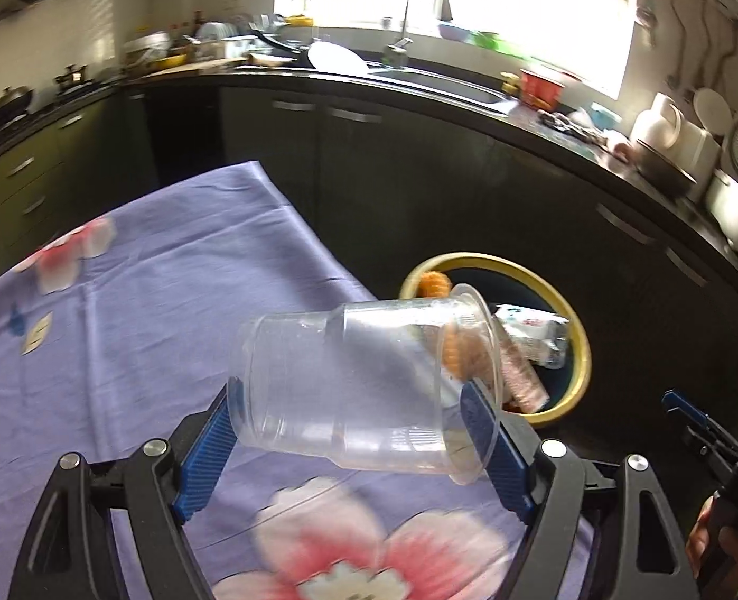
Operator: Going by depth from the camera, is pixel 457,239 the nearer one relative to pixel 549,446?
Robot: No.
Operator: What's the depth of pixel 442,35 in this frame?
Robot: 33.1 inches.
Operator: Is pixel 382,208 out past 60 inches from the camera?
Robot: No.
Operator: How far back from the lens is pixel 390,88?
Robot: 22.3 inches.
Operator: Range to pixel 209,77?
Robot: 29.2 inches.
Operator: Report the depth value at pixel 109,229.
Robot: 10.6 inches.
